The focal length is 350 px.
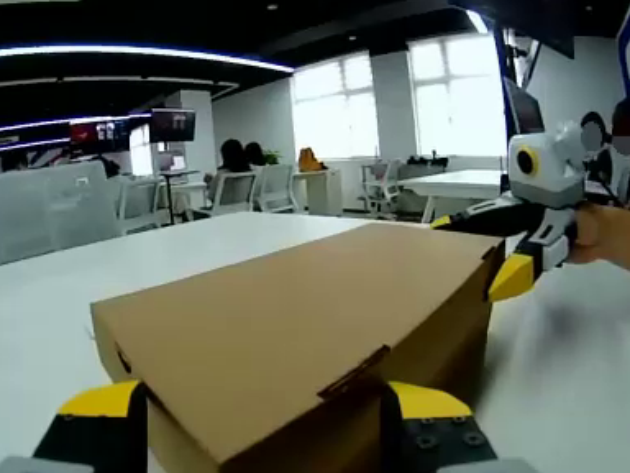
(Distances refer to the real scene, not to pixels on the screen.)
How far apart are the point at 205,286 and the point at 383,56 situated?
530.6cm

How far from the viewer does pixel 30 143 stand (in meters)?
4.209

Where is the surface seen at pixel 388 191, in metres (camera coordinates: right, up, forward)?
(0.994, 0.600, 4.576)

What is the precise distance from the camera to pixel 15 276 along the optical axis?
0.510 m

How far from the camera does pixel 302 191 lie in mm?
4690

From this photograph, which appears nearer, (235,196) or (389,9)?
(235,196)

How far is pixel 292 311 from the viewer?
0.553 ft

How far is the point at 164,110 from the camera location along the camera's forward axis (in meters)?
3.227

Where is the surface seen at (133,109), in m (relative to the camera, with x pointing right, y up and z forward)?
(-3.282, 2.400, 5.460)

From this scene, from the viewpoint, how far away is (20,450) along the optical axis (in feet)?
0.444

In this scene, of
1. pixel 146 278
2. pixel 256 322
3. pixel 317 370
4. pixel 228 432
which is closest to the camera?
pixel 228 432

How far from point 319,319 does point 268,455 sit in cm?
7.7

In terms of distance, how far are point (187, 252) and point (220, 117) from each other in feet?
20.270

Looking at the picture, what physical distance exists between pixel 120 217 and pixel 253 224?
75.43 inches

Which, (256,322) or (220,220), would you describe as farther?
(220,220)

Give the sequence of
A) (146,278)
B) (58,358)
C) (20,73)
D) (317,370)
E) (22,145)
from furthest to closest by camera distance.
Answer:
(22,145), (20,73), (146,278), (58,358), (317,370)

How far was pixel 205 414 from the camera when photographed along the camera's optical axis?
0.093 m

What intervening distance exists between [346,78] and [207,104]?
250.8 cm

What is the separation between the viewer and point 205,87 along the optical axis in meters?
5.545

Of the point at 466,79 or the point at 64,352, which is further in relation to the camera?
the point at 466,79

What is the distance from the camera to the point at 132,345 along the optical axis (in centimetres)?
13.2

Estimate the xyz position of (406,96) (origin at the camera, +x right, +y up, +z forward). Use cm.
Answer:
(136.9, 199.3, 459.3)

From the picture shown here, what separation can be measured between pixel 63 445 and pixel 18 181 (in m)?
1.038
